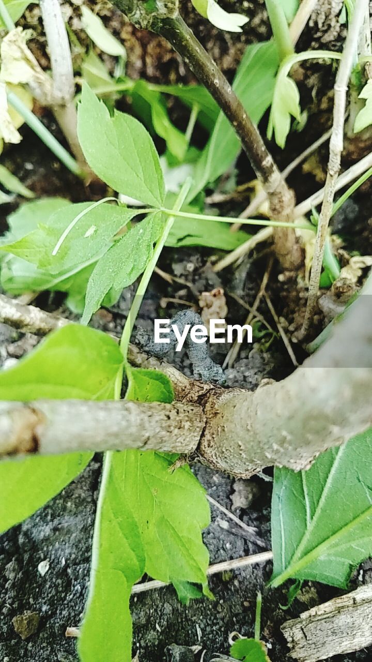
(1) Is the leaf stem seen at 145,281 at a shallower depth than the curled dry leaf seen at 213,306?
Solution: Yes
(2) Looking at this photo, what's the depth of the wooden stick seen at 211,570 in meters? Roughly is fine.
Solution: 0.28 m from the camera.
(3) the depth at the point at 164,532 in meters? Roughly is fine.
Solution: About 0.25 m from the camera.
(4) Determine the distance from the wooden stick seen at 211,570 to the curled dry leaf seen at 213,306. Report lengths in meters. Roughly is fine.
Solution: About 0.11 m apart.
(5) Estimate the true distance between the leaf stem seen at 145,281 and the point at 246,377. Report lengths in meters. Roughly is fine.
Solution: I'd say 0.07 m.
